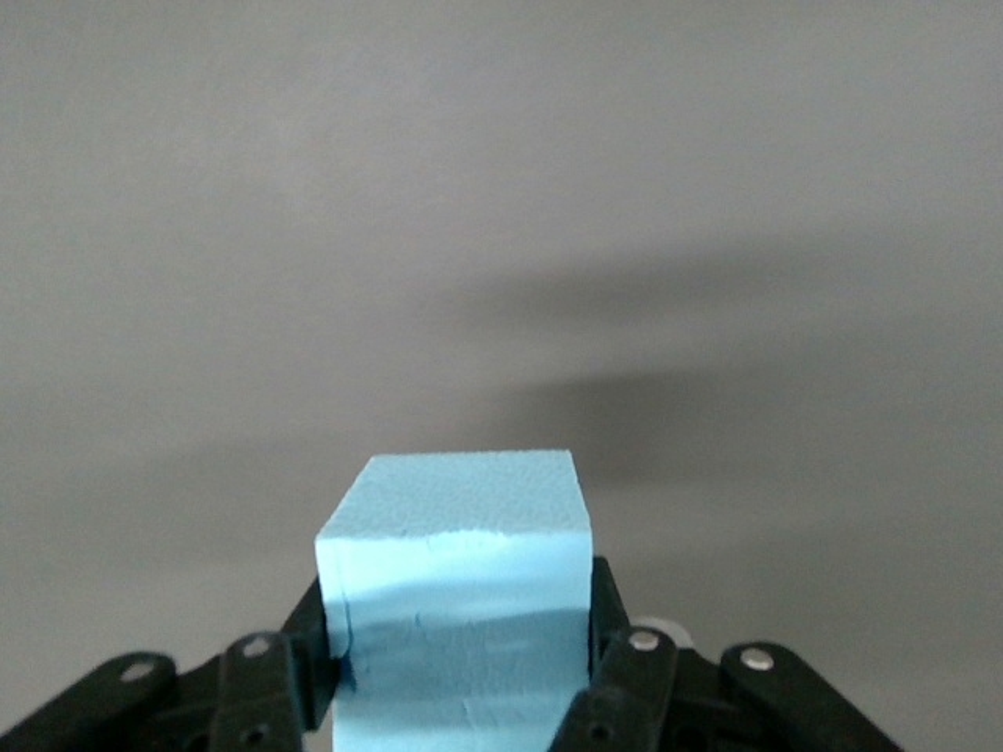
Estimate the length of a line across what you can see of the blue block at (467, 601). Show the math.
Actual size ≈ 5.4 cm
Edges: (325, 601), (588, 601)
Size in the image = 588 − 325 = 263 px
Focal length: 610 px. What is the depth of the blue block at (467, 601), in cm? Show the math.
Distance = focal length × actual size ÷ size in the image = 610 × 5.4 ÷ 263 = 12.5 cm
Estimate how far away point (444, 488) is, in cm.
14.5
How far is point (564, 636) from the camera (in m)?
0.125
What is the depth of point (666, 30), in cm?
29.1
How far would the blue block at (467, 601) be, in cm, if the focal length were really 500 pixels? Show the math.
Distance = focal length × actual size ÷ size in the image = 500 × 5.4 ÷ 263 = 10.3 cm
